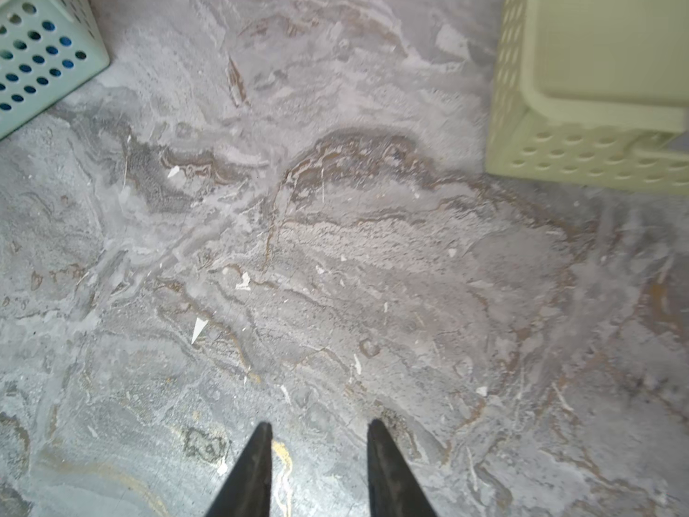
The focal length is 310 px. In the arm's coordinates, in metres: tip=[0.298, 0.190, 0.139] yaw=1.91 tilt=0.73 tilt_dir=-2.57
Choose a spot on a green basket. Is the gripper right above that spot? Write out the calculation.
Green basket: pixel (618, 171)
Going straight down, the gripper lands at: (354, 385)
Gap right in the image ≈ 0.163 m
Gap up in the image ≈ 0.119 m
Image right, in the arm's axes = (cos(yaw), sin(yaw)) = (cos(1.91), sin(1.91)) = (-0.333, 0.943)
Image up, in the arm's axes = (-sin(yaw), cos(yaw)) = (-0.943, -0.333)
Move = gap right · image right + gap up · image up = 0.163 · (-0.333, 0.943) + 0.119 · (-0.943, -0.333) = (-0.166, 0.114) m
Target = tip + move = (0.298, 0.190) + (-0.166, 0.114) = (0.132, 0.304) m
Distance to move = √((-0.166)² + 0.114²) = 0.201 m
Lined up (within 0.02 m)? 0.201 ≥ 0.02, so no
